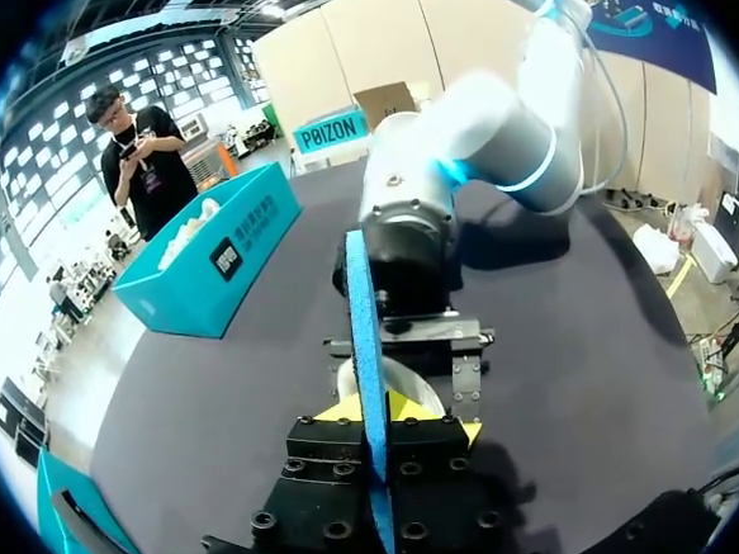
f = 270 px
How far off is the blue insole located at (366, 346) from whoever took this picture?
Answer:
Roughly 0.091 m.
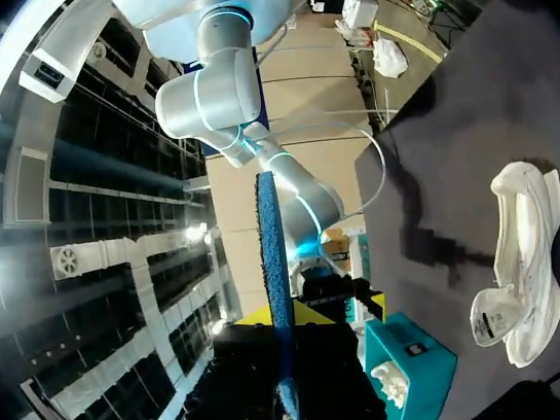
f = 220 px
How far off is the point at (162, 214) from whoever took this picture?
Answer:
Roughly 6.305 m.
